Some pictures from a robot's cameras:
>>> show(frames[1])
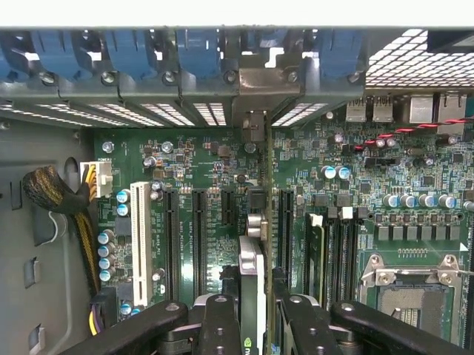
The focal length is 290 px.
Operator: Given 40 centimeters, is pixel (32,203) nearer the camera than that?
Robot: yes
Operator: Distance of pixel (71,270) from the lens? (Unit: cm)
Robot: 19.0 centimeters
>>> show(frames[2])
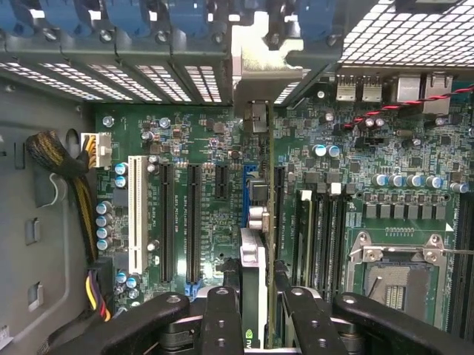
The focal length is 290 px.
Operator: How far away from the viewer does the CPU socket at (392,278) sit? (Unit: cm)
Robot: 22.2 centimeters
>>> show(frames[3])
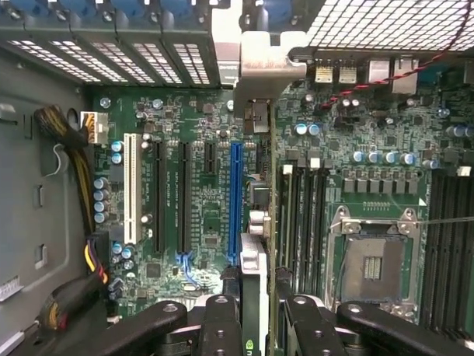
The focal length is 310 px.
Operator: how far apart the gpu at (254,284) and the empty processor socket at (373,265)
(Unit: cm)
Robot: 16.8 centimeters
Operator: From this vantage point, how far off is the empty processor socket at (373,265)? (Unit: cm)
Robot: 25.4 centimeters
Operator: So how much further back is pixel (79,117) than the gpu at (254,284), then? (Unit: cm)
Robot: 11.1 centimeters
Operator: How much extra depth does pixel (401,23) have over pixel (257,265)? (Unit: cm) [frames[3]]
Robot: 3.2 centimeters
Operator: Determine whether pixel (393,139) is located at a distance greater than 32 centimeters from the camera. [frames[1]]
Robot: no
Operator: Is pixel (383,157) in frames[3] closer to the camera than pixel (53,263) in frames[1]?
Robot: no
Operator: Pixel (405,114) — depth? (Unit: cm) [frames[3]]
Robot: 24.6 centimeters
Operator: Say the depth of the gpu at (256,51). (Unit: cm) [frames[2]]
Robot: 10.6 centimeters
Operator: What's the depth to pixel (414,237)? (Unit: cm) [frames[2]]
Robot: 22.2 centimeters
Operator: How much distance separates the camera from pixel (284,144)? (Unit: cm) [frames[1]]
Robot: 20.8 centimeters
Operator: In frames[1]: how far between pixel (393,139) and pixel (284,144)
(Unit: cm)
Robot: 7.3 centimeters
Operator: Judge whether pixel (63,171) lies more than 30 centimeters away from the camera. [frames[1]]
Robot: no
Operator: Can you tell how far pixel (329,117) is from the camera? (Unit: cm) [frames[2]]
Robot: 20.3 centimeters
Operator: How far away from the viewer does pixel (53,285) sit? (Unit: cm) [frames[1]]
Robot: 17.3 centimeters
